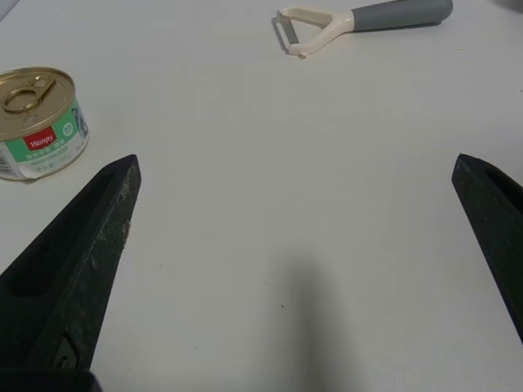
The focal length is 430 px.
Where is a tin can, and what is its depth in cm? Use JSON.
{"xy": [18, 121], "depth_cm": 27.6}
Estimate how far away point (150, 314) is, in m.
0.23
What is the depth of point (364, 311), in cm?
22.5
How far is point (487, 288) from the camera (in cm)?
23.0
